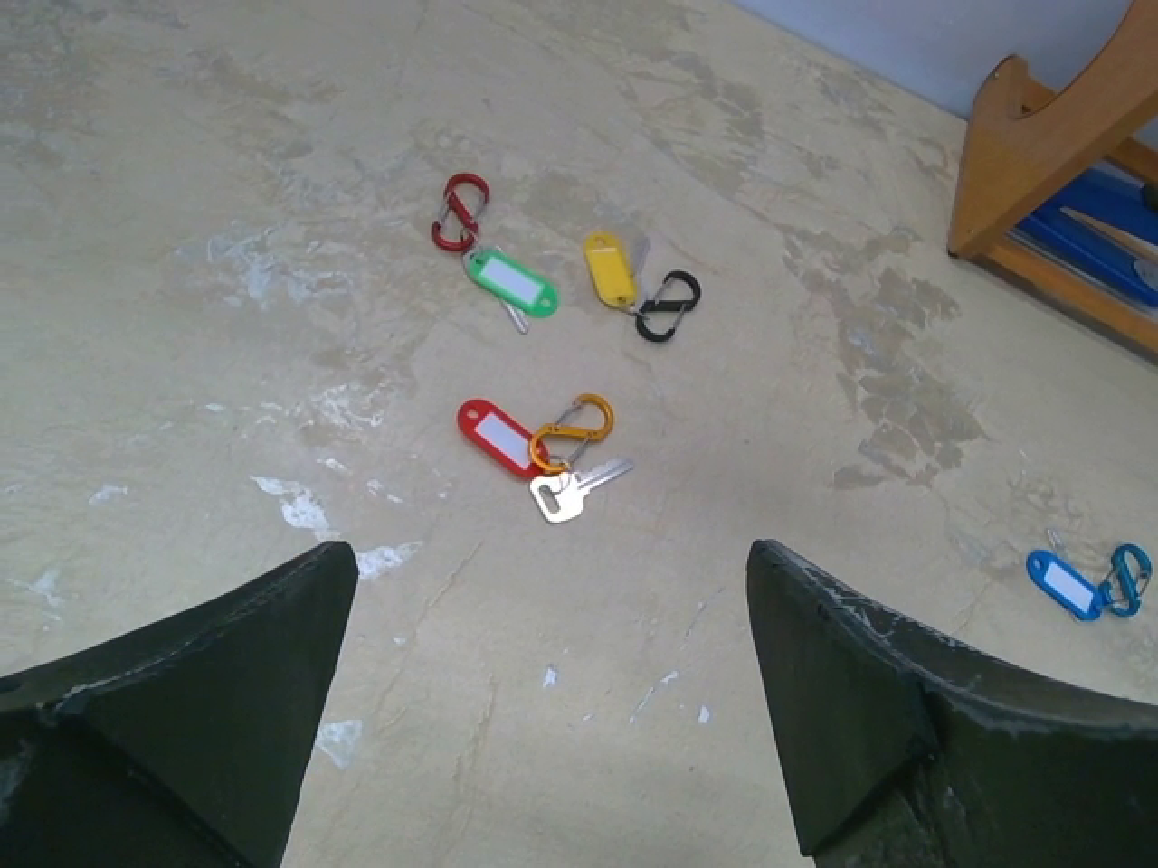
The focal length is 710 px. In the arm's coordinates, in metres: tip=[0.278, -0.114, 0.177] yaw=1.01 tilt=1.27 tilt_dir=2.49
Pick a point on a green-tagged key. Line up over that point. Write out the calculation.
Green-tagged key: pixel (493, 270)
Going straight down, the gripper lands at: (456, 656)
Gap right in the image ~ 0.003 m
Gap up in the image ~ 0.189 m
Image right, in the arm's axes = (cos(yaw), sin(yaw)) = (cos(1.01), sin(1.01)) = (0.532, 0.847)
Image up, in the arm's axes = (-sin(yaw), cos(yaw)) = (-0.847, 0.532)
Move = gap right * image right + gap up * image up = 0.003 * (0.532, 0.847) + 0.189 * (-0.847, 0.532) = (-0.158, 0.103) m
New position = tip + move = (0.278, -0.114) + (-0.158, 0.103) = (0.120, -0.011) m
Distance to move = sqrt((-0.158)**2 + 0.103**2) = 0.189 m
Lined up before moving (within 0.02 m)? 0.189 >= 0.02, so no
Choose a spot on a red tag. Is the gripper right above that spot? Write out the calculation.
Red tag: pixel (484, 424)
Going straight down, the gripper lands at: (456, 656)
Gap right in the image ~ 0.004 m
Gap up in the image ~ 0.103 m
Image right, in the arm's axes = (cos(yaw), sin(yaw)) = (cos(1.01), sin(1.01)) = (0.532, 0.847)
Image up, in the arm's axes = (-sin(yaw), cos(yaw)) = (-0.847, 0.532)
Move = gap right * image right + gap up * image up = 0.004 * (0.532, 0.847) + 0.103 * (-0.847, 0.532) = (-0.085, 0.058) m
New position = tip + move = (0.278, -0.114) + (-0.085, 0.058) = (0.193, -0.056) m
Distance to move = sqrt((-0.085)**2 + 0.058**2) = 0.103 m
Lined up (within 0.02 m)? 0.103 >= 0.02, so no
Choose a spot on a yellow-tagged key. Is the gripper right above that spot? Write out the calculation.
Yellow-tagged key: pixel (605, 252)
Going straight down, the gripper lands at: (456, 656)
Gap right in the image ~ 0.062 m
Gap up in the image ~ 0.213 m
Image right, in the arm's axes = (cos(yaw), sin(yaw)) = (cos(1.01), sin(1.01)) = (0.532, 0.847)
Image up, in the arm's axes = (-sin(yaw), cos(yaw)) = (-0.847, 0.532)
Move = gap right * image right + gap up * image up = 0.062 * (0.532, 0.847) + 0.213 * (-0.847, 0.532) = (-0.147, 0.166) m
New position = tip + move = (0.278, -0.114) + (-0.147, 0.166) = (0.131, 0.052) m
Distance to move = sqrt((-0.147)**2 + 0.166**2) = 0.222 m
Lined up (within 0.02 m)? 0.222 >= 0.02, so no
